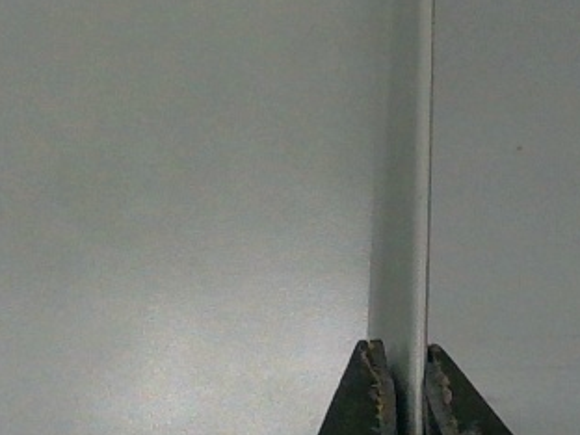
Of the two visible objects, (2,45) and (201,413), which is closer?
(201,413)

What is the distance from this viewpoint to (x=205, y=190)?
127 mm

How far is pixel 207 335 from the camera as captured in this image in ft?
0.380

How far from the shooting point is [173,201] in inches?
5.00

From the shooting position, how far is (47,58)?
0.149 meters

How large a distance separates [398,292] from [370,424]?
0.084ft

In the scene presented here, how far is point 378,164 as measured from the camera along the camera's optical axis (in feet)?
0.395

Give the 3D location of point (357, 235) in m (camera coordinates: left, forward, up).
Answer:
(-0.011, 0.116, -0.003)

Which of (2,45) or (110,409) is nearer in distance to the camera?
(110,409)

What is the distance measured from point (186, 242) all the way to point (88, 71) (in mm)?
45

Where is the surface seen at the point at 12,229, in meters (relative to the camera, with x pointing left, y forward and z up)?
(0.049, 0.133, -0.002)

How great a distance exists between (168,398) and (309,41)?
6.7 centimetres

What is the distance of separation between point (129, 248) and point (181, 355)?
0.021 meters

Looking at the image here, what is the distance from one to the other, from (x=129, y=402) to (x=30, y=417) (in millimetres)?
16

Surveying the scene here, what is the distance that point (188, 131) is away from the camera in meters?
0.133

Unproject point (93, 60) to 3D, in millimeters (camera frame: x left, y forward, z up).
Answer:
(38, 146, 31)

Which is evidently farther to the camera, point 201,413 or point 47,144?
point 47,144

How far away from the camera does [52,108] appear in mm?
143

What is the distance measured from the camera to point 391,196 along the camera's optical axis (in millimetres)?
117

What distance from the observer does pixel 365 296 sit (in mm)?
111

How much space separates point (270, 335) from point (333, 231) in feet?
0.062
